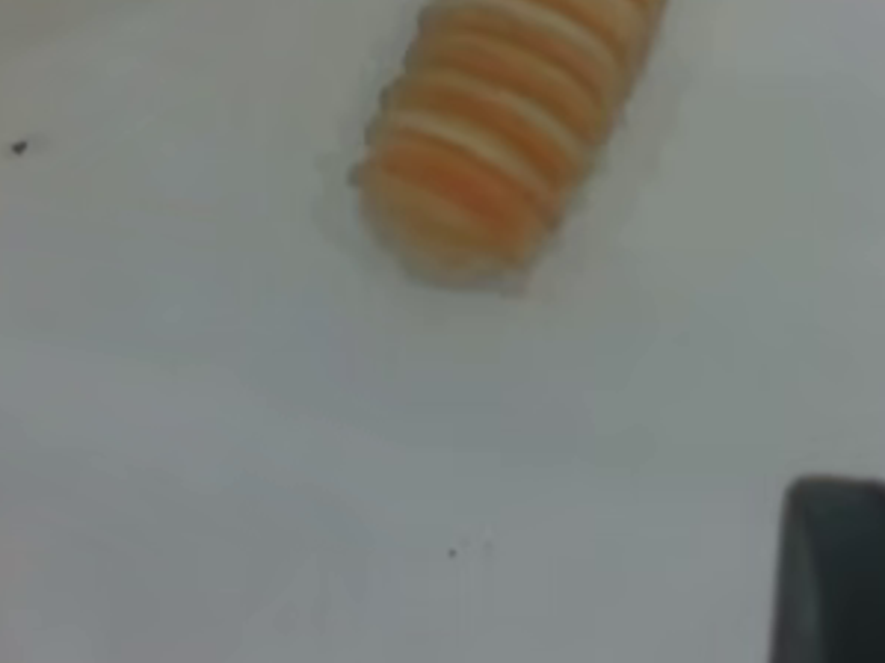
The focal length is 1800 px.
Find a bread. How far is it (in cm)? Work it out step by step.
Location: (501, 108)
Edge pixels: (421, 16), (617, 114)
Size in the image = sqrt((617 - 421)^2 + (114 - 16)^2) = 219 px
Real size: about 6.2 cm
Distance = focal length * real size / size in the image = 1800 * 6.2 / 219 = 51.0 cm
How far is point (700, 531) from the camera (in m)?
0.470
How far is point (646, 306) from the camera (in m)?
0.505
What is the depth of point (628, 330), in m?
0.501
